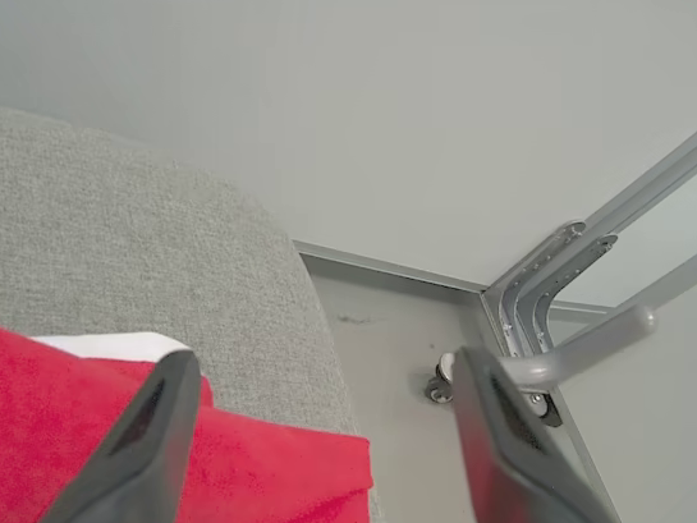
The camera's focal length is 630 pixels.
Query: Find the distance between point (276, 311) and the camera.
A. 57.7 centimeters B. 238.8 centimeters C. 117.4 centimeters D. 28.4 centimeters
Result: D
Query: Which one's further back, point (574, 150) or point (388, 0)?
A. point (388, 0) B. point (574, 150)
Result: B
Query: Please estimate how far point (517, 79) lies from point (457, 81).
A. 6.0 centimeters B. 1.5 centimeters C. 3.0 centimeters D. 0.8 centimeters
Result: A
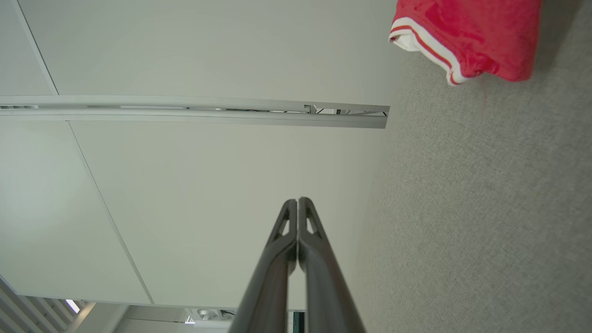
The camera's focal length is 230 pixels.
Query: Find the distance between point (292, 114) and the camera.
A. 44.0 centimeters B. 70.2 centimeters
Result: B
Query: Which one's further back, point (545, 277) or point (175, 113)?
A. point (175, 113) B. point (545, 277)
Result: A
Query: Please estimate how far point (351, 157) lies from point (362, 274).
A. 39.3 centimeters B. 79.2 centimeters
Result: A
